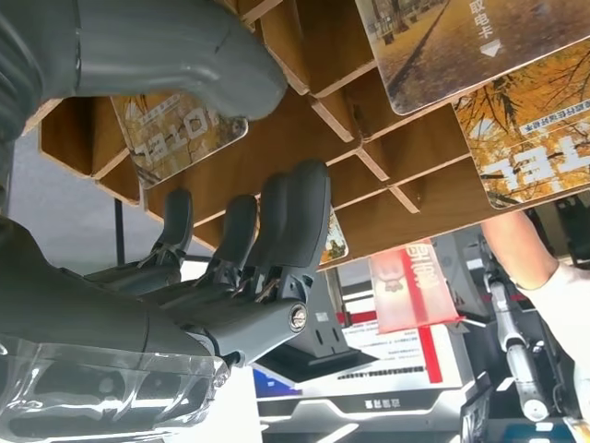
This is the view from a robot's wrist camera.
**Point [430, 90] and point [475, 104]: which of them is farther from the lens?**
My answer is point [475, 104].

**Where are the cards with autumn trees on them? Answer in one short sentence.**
They are in or against the compartments of the brown rack.

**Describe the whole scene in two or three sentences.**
A dark grey robot hand is held near a brown divided rack with cards that show autumn trees and the word HOTEL. A person's arm reaches in from the right. Behind them is a busy indoor space with signs, a red and white banner and other equipment.

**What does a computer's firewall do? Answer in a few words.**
Filters network traffic

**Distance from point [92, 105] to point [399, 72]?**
Estimated: 14.4 cm.

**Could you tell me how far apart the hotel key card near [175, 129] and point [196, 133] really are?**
My estimate is 0.9 cm.

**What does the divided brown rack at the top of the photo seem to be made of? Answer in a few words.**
Wood

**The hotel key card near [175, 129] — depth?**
Depth: 13.8 cm.

